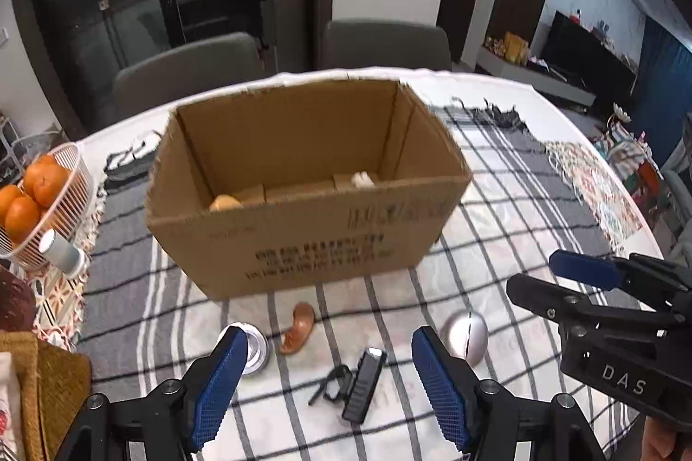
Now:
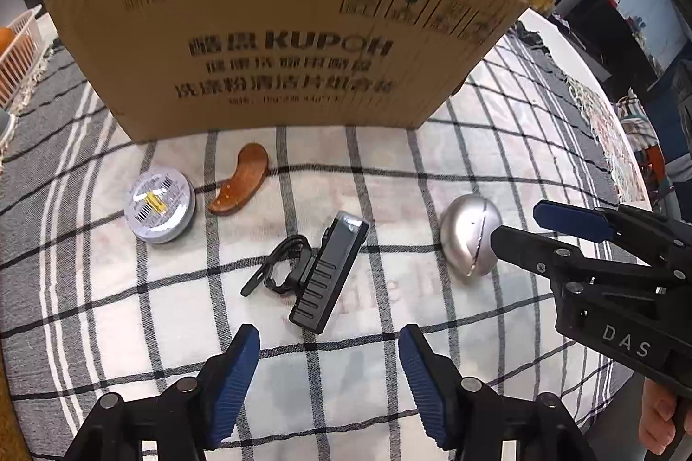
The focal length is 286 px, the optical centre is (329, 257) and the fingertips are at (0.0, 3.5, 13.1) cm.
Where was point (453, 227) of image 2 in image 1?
[447, 340]
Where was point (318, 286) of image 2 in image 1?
[358, 395]
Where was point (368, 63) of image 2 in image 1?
[371, 246]
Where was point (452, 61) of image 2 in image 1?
[428, 229]
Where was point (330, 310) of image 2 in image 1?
[367, 407]
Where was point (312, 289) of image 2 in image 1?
[355, 397]
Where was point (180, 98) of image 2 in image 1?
[249, 279]
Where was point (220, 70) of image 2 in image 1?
[276, 264]
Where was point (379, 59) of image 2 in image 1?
[378, 243]
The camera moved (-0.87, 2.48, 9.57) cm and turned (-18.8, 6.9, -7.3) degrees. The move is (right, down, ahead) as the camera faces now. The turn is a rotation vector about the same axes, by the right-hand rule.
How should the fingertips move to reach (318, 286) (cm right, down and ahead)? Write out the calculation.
In image 1: (358, 395)
Lens distortion: small
Without the rotation = (358, 395) rotated by (18.8, -6.9, 7.3) degrees = (312, 292)
Disparity in x = 312 − 318 = -6 px, too small to triangulate
Depth ≈ 15.4 cm
Right of the camera = (x − centre x) × depth ÷ focal length = (318 − 329) × 15.4 ÷ 286 = -0.6 cm
Down from the camera = (y − centre y) × depth ÷ focal length = (286 − 257) × 15.4 ÷ 286 = 1.6 cm
From the fingertips = (right, down, depth) − fingertips = (-0.6, 1.6, 15.4) − (0.0, 3.5, 13.1) = (-0.6, -1.9, 2.3) cm
Is that point where the fingertips would close? no
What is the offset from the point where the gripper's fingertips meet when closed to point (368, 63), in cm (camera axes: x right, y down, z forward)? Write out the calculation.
In image 1: (371, 246)
Lens distortion: too large to triangulate
Depth ≈ 13.2 cm
Right of the camera ≈ 2.2 cm
Down from the camera ≈ -10.9 cm
From the fingertips = (right, down, depth) − fingertips = (2.2, -10.9, 13.2) − (0.0, 3.5, 13.1) = (2.2, -14.4, 0.1) cm
Is that point where the fingertips would close? no
